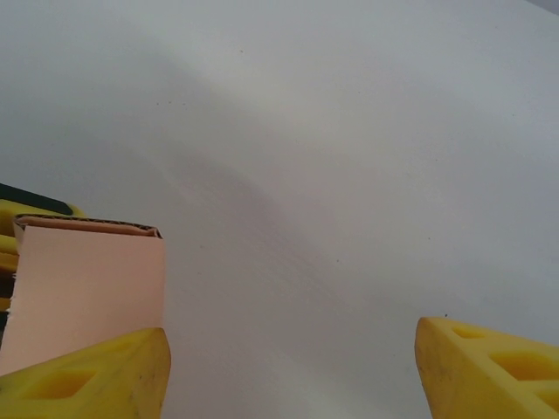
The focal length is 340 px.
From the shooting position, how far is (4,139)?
23.1 centimetres

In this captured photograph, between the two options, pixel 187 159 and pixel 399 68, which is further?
pixel 399 68

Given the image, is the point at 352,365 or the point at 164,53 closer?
the point at 352,365

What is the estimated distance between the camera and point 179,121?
0.243m

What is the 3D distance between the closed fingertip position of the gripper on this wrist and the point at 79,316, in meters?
0.058

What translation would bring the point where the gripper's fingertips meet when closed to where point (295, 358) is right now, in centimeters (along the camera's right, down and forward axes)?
(0.7, 4.4, 8.7)

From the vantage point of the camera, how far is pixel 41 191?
215mm

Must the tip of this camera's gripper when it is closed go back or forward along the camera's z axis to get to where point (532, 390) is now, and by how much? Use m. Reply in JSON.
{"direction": "back", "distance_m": 0.036}

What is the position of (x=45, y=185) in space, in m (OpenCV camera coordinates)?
(-0.151, -0.015, 0.217)

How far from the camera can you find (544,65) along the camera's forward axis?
0.274 meters

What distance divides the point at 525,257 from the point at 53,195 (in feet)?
0.975

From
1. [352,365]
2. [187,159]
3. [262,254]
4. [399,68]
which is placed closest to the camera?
[352,365]

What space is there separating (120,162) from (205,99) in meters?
0.076

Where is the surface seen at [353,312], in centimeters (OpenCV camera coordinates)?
(4.0, 5.8, 19.2)

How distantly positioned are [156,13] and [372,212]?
244 mm

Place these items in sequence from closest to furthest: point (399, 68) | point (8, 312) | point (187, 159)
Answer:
point (8, 312), point (187, 159), point (399, 68)

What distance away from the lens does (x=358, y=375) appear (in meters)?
0.178

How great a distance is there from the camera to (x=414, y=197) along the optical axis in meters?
0.223

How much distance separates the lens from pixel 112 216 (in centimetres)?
21.0

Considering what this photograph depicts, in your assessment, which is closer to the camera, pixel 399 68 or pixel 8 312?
pixel 8 312

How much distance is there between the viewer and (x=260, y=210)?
0.708 feet

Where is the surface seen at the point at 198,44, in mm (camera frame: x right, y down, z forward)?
(-67, -134, 275)

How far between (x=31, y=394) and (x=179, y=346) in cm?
12.1

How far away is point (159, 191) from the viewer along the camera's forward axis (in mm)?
219

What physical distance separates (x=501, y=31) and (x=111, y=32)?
32.7cm

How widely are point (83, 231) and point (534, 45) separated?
35.6cm

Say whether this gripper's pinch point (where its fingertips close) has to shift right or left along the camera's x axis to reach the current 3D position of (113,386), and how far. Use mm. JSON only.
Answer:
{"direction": "left", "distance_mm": 35}
